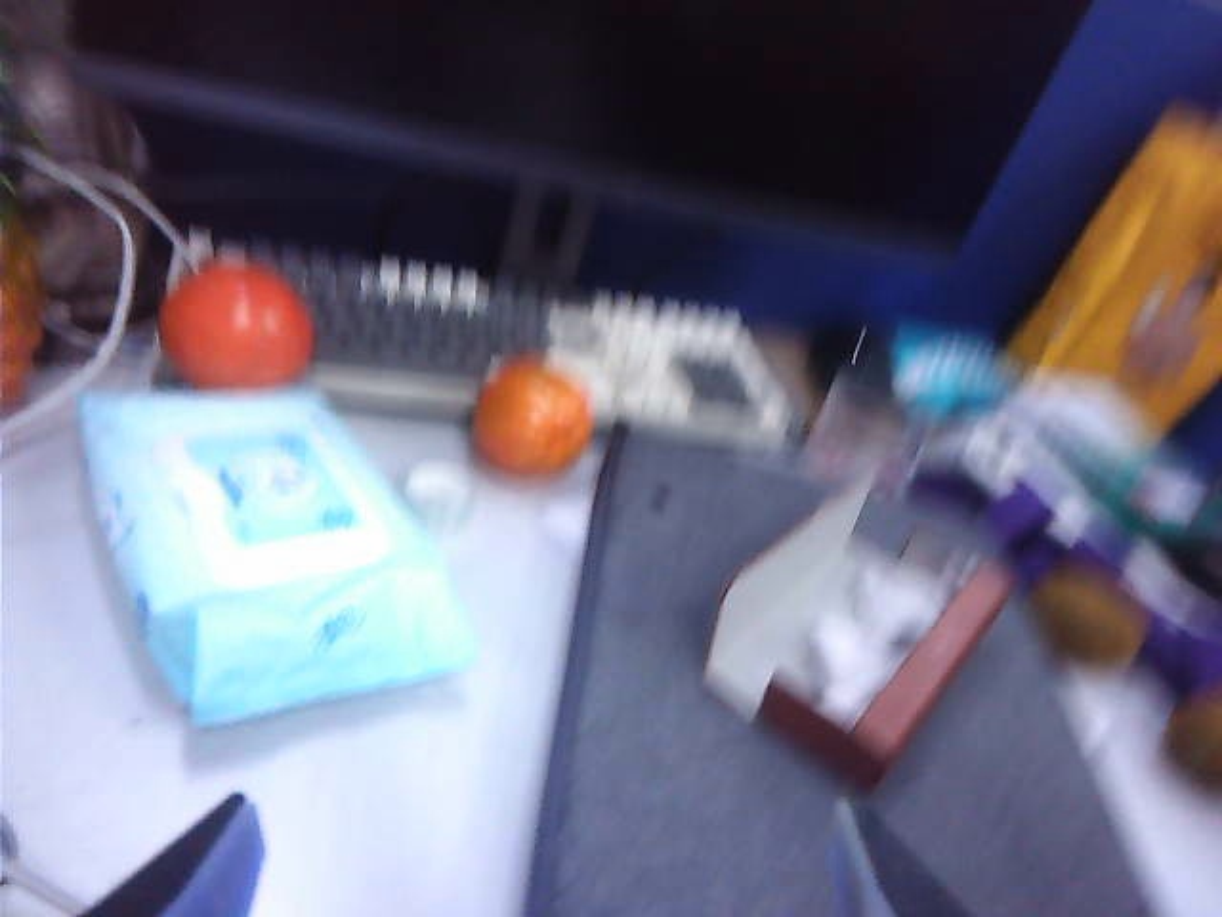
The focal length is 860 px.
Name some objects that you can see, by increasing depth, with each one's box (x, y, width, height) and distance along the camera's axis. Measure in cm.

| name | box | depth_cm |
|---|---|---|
| dark gray mat | [527, 432, 621, 485] | 35.2 |
| light blue wipes pack | [80, 390, 394, 334] | 36.9 |
| small open box | [705, 485, 305, 304] | 43.4 |
| white cable | [0, 145, 136, 306] | 44.5 |
| red tomato | [158, 262, 155, 126] | 45.4 |
| white cable | [74, 164, 125, 107] | 47.9 |
| white cable | [42, 300, 63, 52] | 50.6 |
| red tomato | [474, 357, 118, 117] | 52.1 |
| brown kiwi | [1031, 564, 115, 101] | 54.2 |
| computer keyboard | [187, 227, 607, 220] | 58.5 |
| black monitor | [76, 0, 1012, 243] | 61.3 |
| yellow bag | [1010, 107, 212, 325] | 78.9 |

